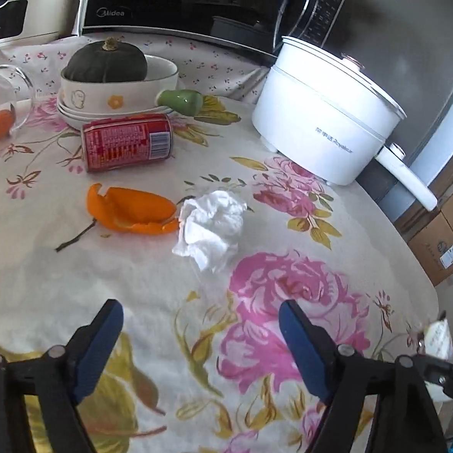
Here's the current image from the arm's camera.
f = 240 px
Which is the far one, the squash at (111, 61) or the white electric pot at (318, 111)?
the white electric pot
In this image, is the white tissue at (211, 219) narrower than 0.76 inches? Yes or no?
no
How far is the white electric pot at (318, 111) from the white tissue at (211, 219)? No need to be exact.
9 inches
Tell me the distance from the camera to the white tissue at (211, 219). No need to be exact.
6 inches
